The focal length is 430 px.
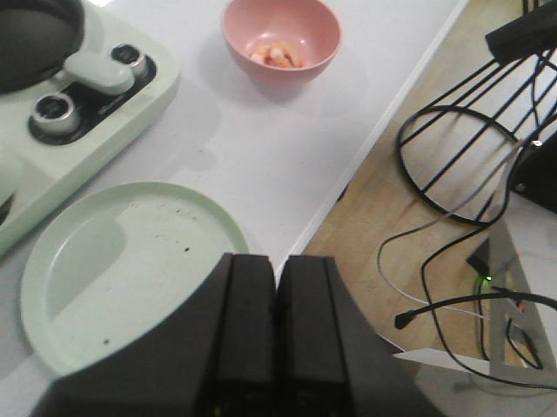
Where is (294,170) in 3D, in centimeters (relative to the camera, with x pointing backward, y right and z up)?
(-45.4, 1.6, 2.0)

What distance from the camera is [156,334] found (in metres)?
0.076

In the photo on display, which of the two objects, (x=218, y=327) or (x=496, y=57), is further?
(x=496, y=57)

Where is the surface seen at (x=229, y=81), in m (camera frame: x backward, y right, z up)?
(-0.503, -0.059, 0.127)

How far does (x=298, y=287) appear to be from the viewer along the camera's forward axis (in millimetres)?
97

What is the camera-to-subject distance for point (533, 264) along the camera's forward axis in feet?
1.372

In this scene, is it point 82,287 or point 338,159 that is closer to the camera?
point 82,287

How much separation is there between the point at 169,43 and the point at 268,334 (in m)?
0.500

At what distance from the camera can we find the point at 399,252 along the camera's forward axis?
4.402 ft

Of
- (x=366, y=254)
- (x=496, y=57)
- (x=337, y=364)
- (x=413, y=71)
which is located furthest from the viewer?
(x=366, y=254)

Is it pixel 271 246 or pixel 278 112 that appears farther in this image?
pixel 278 112

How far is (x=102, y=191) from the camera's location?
1.273ft

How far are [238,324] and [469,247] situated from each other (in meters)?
1.450

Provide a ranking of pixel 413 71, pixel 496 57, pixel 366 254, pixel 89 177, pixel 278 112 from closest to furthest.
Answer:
pixel 496 57, pixel 89 177, pixel 278 112, pixel 413 71, pixel 366 254

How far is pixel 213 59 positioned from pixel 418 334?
3.337ft

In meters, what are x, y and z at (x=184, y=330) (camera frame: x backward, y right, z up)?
(-0.078, -0.017, -0.026)

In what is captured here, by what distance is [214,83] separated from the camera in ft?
1.635

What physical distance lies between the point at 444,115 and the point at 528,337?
4.451 feet

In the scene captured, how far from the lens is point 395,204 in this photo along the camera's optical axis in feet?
4.687

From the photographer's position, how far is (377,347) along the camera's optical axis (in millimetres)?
79

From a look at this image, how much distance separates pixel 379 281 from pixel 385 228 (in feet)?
0.604

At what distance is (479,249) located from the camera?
1367 millimetres

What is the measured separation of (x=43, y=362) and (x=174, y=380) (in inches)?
13.21
